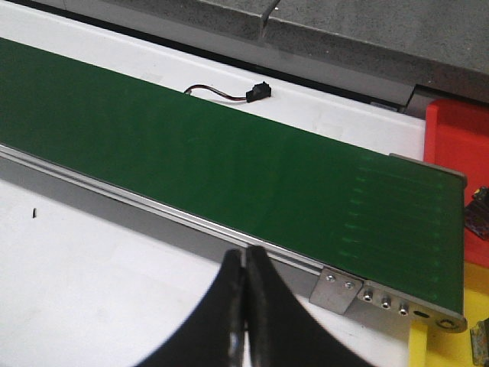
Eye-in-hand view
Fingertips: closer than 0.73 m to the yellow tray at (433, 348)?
yes
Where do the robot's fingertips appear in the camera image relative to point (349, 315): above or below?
above
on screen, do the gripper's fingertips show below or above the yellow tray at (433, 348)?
above
